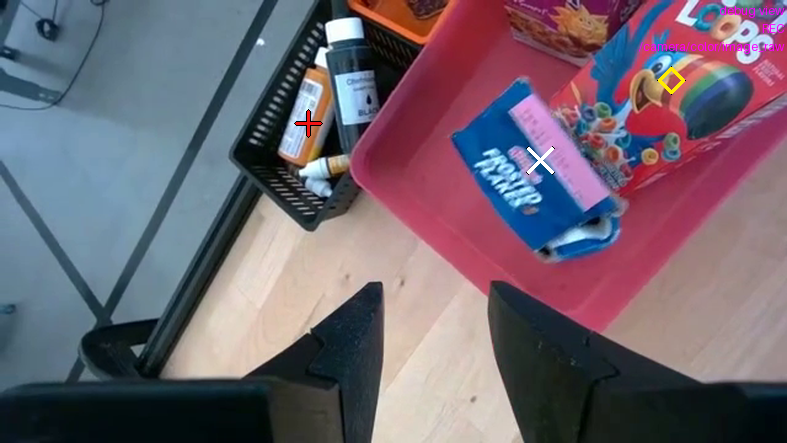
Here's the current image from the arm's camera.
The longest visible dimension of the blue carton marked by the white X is 0.064 metres.
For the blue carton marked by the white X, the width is 0.041 metres.
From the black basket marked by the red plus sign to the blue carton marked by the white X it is 0.208 metres.
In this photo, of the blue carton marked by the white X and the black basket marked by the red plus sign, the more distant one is the black basket.
